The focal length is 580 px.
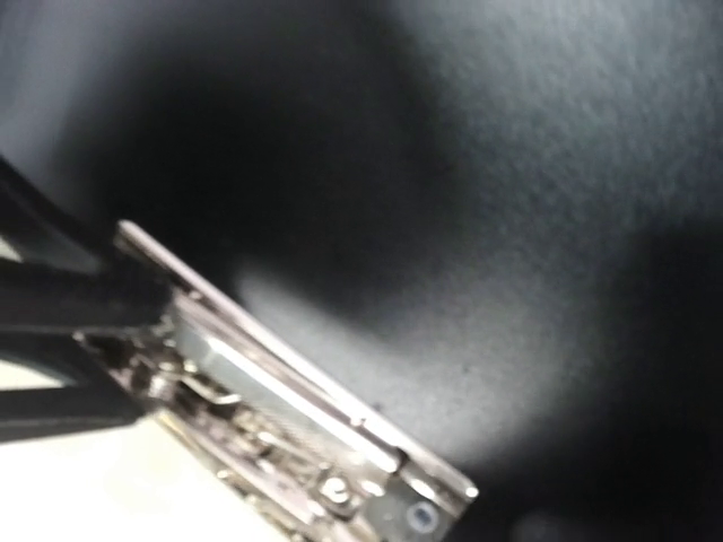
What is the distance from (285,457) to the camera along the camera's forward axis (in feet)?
0.467

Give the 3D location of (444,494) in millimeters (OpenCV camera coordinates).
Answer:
(21, 52, 130)

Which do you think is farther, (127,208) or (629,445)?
(127,208)

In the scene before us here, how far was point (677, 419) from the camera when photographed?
0.099 meters

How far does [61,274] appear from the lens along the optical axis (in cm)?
9.9

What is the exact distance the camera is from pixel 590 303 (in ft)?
0.332

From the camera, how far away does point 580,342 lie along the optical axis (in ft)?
0.344

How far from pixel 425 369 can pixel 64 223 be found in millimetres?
85

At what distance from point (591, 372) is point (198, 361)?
0.317 ft

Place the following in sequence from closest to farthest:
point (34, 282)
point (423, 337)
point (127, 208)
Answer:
point (34, 282), point (423, 337), point (127, 208)

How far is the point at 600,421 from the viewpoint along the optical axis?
0.108m

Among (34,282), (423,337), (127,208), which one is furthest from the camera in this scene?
(127,208)

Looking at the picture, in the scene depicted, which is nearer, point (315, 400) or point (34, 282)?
point (34, 282)

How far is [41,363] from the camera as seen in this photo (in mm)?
128

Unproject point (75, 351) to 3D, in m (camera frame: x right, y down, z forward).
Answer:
(-0.069, 0.020, 0.132)

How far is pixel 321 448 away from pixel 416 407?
0.025 meters

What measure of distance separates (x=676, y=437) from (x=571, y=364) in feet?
0.083

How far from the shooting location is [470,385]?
121 mm

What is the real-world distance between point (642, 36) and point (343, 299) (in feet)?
0.271

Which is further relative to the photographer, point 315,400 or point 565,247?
point 315,400

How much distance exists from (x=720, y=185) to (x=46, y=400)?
13.6 centimetres

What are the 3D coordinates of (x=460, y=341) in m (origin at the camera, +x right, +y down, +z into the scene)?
(0.022, 0.015, 0.119)

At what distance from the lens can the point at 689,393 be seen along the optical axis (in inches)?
3.78
